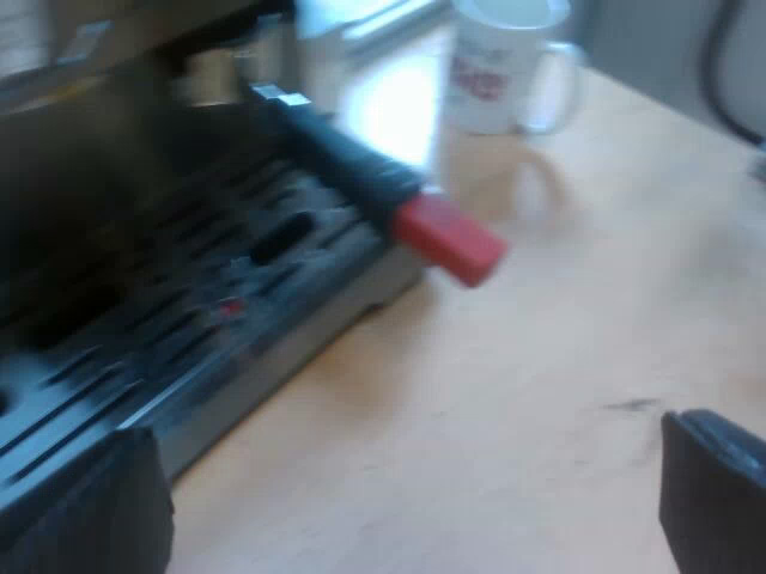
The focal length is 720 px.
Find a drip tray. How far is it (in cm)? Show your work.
Location: (165, 325)
Endpoints: (87, 239), (236, 421)
Size in the image = sqrt((236 - 87)^2 + (421 - 239)^2) = 235 px
Real size ≈ 13.3 cm
Depth = focal length * real size / size in the image = 720 * 13.3 / 235 = 40.7 cm
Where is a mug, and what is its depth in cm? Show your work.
Location: (500, 42)
Endpoints: (450, 66), (582, 66)
Size in the image = 582 - 450 = 132 px
Real size ≈ 10.0 cm
Depth = focal length * real size / size in the image = 720 * 10.0 / 132 = 54.5 cm
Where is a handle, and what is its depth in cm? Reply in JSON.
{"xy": [570, 53], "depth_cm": 53.9}
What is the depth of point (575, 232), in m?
0.534
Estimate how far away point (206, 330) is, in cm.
37.4
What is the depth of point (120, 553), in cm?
10.2
